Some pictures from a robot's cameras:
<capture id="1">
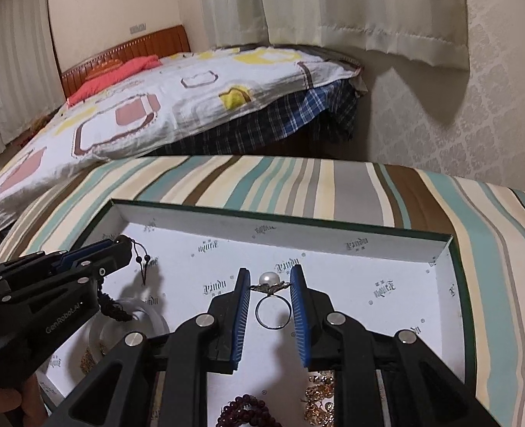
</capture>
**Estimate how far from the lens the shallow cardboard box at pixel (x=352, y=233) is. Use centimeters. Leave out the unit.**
16.3

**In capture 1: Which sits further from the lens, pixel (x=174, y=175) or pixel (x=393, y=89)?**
pixel (x=393, y=89)

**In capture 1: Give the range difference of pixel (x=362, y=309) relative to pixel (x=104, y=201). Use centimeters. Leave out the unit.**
-13.9

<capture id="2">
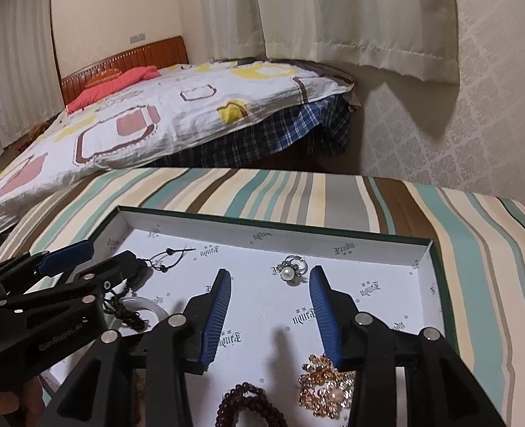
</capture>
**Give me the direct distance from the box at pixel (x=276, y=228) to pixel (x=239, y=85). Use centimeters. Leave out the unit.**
64.0

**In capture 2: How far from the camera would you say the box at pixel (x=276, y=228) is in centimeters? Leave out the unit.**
19.7

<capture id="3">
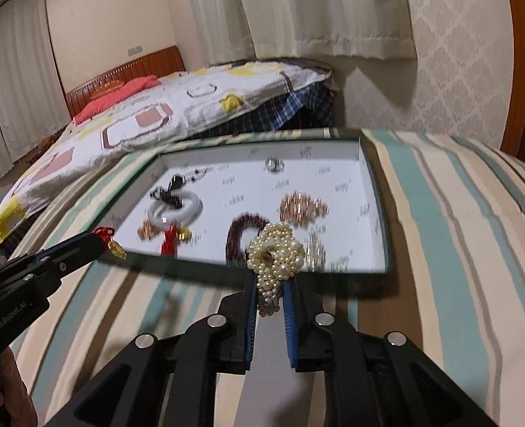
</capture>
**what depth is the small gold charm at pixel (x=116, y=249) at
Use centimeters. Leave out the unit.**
15.5

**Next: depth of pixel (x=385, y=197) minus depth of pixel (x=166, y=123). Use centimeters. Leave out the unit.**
-43.6

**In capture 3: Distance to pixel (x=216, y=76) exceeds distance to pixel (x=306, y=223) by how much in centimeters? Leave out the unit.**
70.9

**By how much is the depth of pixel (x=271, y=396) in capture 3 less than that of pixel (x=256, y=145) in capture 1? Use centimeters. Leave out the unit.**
56.4

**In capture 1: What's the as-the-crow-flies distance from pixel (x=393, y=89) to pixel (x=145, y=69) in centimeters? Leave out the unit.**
182.9

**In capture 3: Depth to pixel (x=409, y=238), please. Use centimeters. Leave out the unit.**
19.0

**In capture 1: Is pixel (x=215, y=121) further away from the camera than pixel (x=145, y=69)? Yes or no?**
no

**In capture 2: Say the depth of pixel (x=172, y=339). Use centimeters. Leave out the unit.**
6.7

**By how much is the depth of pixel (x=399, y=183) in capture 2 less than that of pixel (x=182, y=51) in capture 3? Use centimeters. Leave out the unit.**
180.2

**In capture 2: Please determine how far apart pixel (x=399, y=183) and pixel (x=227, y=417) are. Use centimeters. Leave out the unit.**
35.0

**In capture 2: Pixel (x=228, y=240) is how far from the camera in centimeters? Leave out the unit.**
22.1

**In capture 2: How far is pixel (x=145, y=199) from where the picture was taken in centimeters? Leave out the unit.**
29.7

